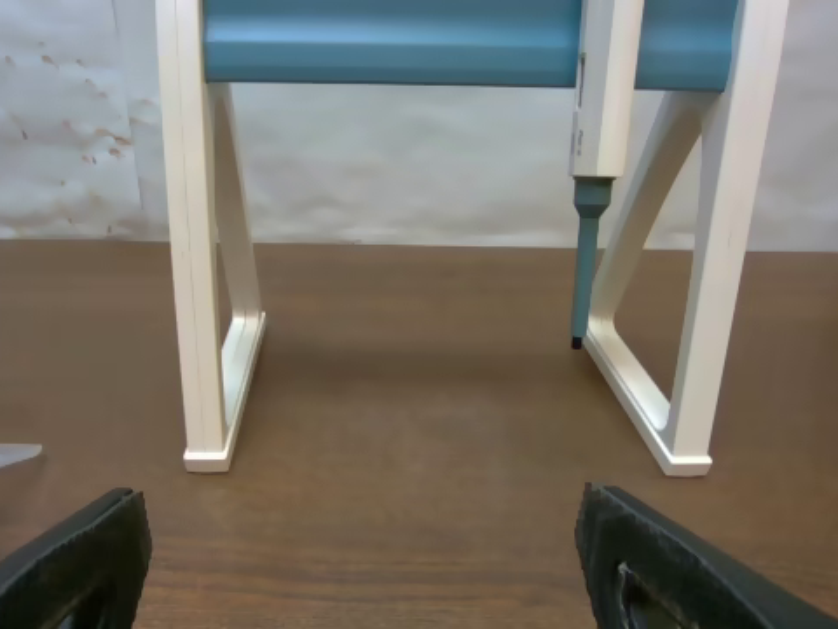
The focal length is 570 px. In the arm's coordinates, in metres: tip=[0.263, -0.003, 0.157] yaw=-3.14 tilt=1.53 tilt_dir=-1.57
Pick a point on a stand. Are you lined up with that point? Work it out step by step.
Stand: at (386, 46)
Going straight down, the gripper lands: below the picture
Gap right in the picture ≈ 0.004 m
Gap up in the picture ≈ 0.240 m
Picture right, in the arm's axes = (cos(yaw), sin(yaw)) = (cos(-3.14), sin(-3.14)) = (-1.000, -0.002)
Picture up, in the arm's axes = (-sin(yaw), cos(yaw)) = (0.002, -1.000)
Move = gap right × picture right + gap up × picture up = 0.004 × (-1.000, -0.002) + 0.240 × (0.002, -1.000) = (-0.004, -0.240) m
New position = tip + move = (0.263, -0.003) + (-0.004, -0.240) = (0.259, -0.243) m
Length of the move = √((-0.004)² + (-0.240)²) = 0.240 m
Lined up (within 0.02 m)? 0.240 ≥ 0.02, so no
